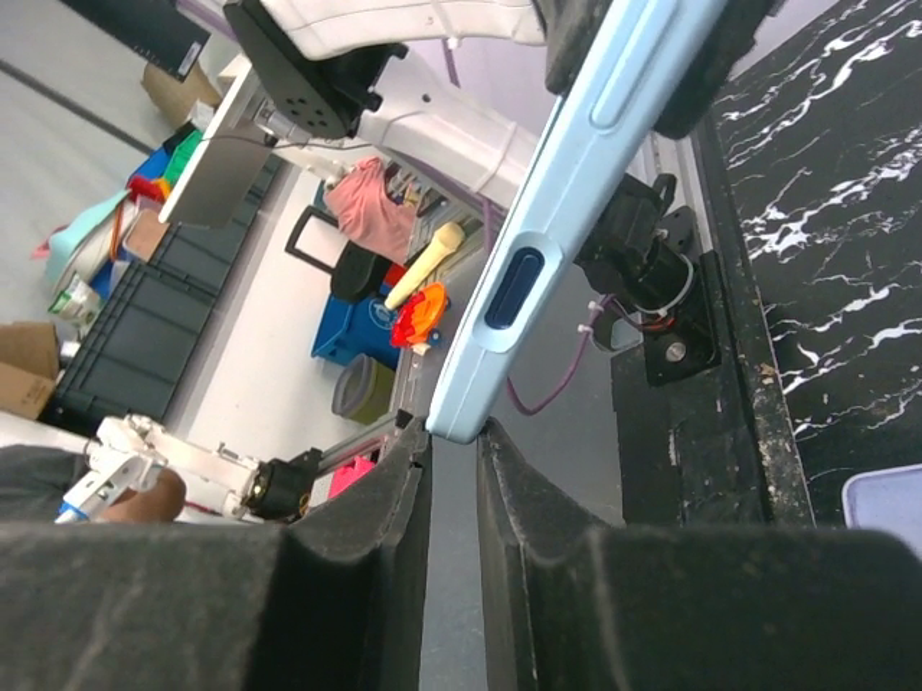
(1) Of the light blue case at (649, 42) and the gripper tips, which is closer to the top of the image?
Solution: the light blue case at (649, 42)
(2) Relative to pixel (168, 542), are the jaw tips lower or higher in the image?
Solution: higher
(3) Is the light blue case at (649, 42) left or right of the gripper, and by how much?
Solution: 2.5cm to the right
